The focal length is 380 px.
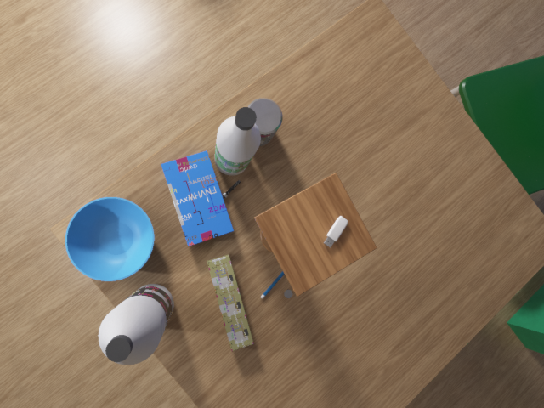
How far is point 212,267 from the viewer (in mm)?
777

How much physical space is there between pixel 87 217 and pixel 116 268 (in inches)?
4.56

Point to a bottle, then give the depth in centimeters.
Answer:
(237, 142), 61.3 centimeters

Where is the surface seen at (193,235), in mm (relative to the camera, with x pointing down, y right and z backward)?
(65, -160, -775)

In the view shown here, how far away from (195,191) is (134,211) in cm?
12.6

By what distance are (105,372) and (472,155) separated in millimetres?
1433

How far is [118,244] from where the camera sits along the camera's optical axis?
781 millimetres

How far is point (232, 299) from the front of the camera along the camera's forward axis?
0.778 metres

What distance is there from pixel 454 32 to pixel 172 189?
167.5cm

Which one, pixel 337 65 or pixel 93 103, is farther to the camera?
pixel 93 103

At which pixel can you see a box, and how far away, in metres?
[197,198], 0.783 metres

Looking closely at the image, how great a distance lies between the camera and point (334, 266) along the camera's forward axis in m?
0.565

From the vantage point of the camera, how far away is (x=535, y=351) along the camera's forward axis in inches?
68.51

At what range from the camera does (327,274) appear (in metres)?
0.563

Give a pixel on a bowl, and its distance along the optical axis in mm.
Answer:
(110, 239), 779 mm

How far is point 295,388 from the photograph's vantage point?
0.823 meters

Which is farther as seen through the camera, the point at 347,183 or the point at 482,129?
the point at 482,129

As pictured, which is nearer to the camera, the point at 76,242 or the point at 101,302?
the point at 76,242

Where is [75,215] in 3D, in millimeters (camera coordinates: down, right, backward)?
(22, -375, -724)

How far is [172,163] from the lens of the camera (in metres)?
0.779
